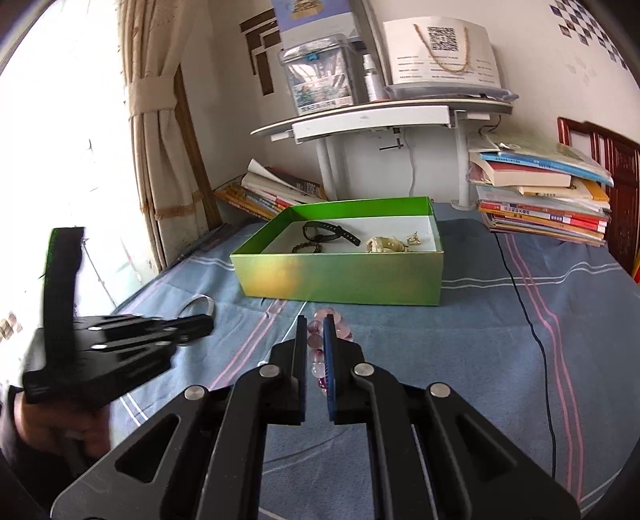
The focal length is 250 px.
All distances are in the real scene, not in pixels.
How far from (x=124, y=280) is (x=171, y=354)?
0.560m

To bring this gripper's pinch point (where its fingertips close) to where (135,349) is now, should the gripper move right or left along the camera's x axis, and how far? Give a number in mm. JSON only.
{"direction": "left", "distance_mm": 116}

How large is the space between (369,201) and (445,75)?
32.3cm

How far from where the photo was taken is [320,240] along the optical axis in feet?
1.536

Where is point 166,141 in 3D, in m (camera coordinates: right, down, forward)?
(-0.345, -0.271, 0.438)

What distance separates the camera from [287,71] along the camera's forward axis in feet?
1.391

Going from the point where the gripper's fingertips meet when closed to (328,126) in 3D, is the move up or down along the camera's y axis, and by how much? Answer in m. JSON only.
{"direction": "up", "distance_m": 0.243}

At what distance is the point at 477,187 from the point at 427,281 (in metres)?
0.253

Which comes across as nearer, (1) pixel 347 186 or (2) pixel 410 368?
(2) pixel 410 368

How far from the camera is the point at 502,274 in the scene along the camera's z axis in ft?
0.910

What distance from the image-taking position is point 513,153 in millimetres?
267

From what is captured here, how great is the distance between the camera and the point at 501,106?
0.232 meters

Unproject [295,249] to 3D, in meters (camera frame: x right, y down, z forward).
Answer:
(-0.041, -0.020, 0.464)

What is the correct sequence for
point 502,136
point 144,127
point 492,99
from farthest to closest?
point 144,127 > point 502,136 > point 492,99

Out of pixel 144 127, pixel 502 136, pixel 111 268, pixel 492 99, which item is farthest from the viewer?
pixel 111 268

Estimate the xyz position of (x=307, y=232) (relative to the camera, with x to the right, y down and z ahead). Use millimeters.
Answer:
(-19, -54, 481)

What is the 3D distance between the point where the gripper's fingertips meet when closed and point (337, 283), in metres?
0.165

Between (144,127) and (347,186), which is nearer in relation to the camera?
(144,127)

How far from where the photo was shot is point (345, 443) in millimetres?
155

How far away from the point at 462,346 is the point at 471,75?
49.8 cm

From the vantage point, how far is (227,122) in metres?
0.661

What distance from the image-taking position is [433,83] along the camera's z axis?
0.292 meters

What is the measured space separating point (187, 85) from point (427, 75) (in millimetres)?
612

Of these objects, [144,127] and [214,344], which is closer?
[214,344]

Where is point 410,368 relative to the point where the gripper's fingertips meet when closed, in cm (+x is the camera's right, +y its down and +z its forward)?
(8.7, 6.6, 7.5)

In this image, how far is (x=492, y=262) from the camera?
306 millimetres

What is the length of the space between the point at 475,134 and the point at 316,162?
0.439m
